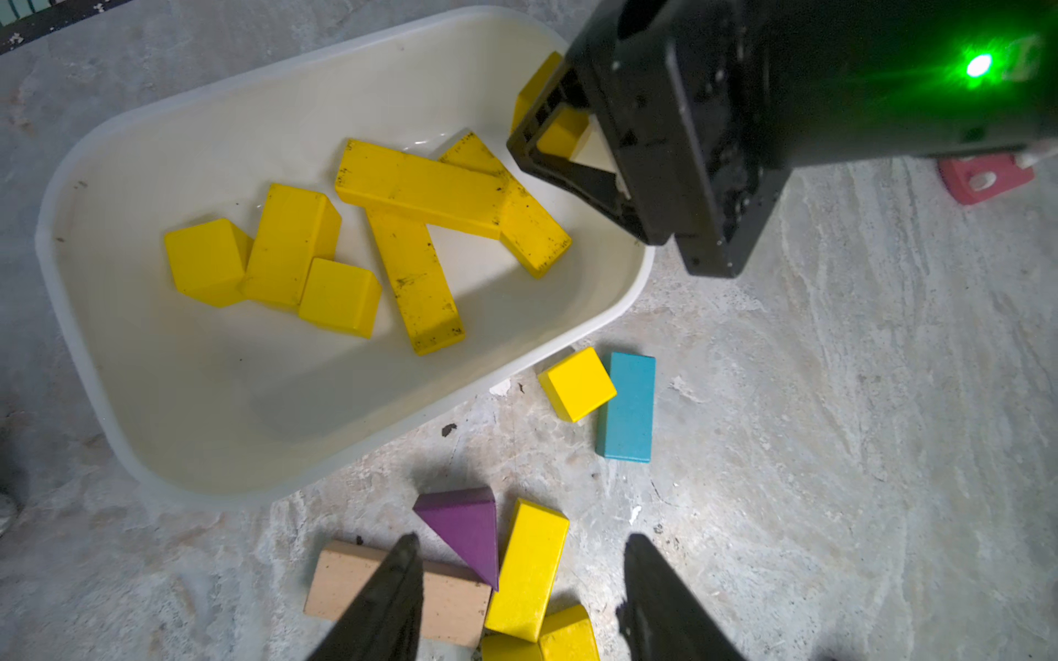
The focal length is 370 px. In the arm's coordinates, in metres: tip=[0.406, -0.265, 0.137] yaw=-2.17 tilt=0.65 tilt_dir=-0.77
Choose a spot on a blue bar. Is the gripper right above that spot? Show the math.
Blue bar: pixel (626, 406)
Going straight down, the gripper lands at: (495, 467)
Offset right in the picture ≈ 0.077 m
Offset up in the picture ≈ 0.032 m
Picture right, in the arm's axes = (cos(yaw), sin(yaw)) = (cos(-2.17), sin(-2.17)) = (-0.564, -0.826)
Picture up, in the arm's axes = (-sin(yaw), cos(yaw)) = (0.826, -0.564)
Move = offset right × picture right + offset up × picture up = 0.077 × (-0.564, -0.826) + 0.032 × (0.826, -0.564) = (-0.017, -0.082) m
New position = tip + move = (0.406, -0.265) + (-0.017, -0.082) = (0.389, -0.347) m
Distance to move = √((-0.017)² + (-0.082)²) = 0.084 m
Lined up (within 0.02 m)? 0.084 ≥ 0.02, so no
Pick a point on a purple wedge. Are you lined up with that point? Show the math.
Purple wedge: pixel (467, 527)
Going straight down, the gripper lands at: (495, 467)
Offset right in the picture ≈ -0.016 m
Offset up in the picture ≈ -0.022 m
Picture right, in the arm's axes = (cos(yaw), sin(yaw)) = (cos(-2.17), sin(-2.17)) = (-0.564, -0.826)
Picture up, in the arm's axes = (-sin(yaw), cos(yaw)) = (0.826, -0.564)
Move = offset right × picture right + offset up × picture up = -0.016 × (-0.564, -0.826) + (-0.022) × (0.826, -0.564) = (-0.009, 0.026) m
New position = tip + move = (0.406, -0.265) + (-0.009, 0.026) = (0.397, -0.239) m
Distance to move = √((-0.009)² + 0.026²) = 0.028 m
Lined up (within 0.02 m)? 0.028 ≥ 0.02, so no
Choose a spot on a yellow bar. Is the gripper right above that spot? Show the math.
Yellow bar: pixel (530, 565)
Going straight down, the gripper lands at: (495, 467)
Offset right in the picture ≈ 0.019 m
Offset up in the picture ≈ -0.047 m
Picture right, in the arm's axes = (cos(yaw), sin(yaw)) = (cos(-2.17), sin(-2.17)) = (-0.564, -0.826)
Picture up, in the arm's axes = (-sin(yaw), cos(yaw)) = (0.826, -0.564)
Move = offset right × picture right + offset up × picture up = 0.019 × (-0.564, -0.826) + (-0.047) × (0.826, -0.564) = (-0.050, 0.011) m
New position = tip + move = (0.406, -0.265) + (-0.050, 0.011) = (0.356, -0.254) m
Distance to move = √((-0.050)² + 0.011²) = 0.051 m
Lined up (within 0.02 m)? 0.051 ≥ 0.02, so no
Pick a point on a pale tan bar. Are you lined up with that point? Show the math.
Pale tan bar: pixel (343, 576)
Going straight down, the gripper lands at: (495, 467)
Offset right in the picture ≈ -0.078 m
Offset up in the picture ≈ -0.046 m
Picture right, in the arm's axes = (cos(yaw), sin(yaw)) = (cos(-2.17), sin(-2.17)) = (-0.564, -0.826)
Picture up, in the arm's axes = (-sin(yaw), cos(yaw)) = (0.826, -0.564)
Move = offset right × picture right + offset up × picture up = -0.078 × (-0.564, -0.826) + (-0.046) × (0.826, -0.564) = (0.006, 0.090) m
New position = tip + move = (0.406, -0.265) + (0.006, 0.090) = (0.412, -0.175) m
Distance to move = √(0.006² + 0.090²) = 0.090 m
Lined up (within 0.02 m)? 0.090 ≥ 0.02, so no
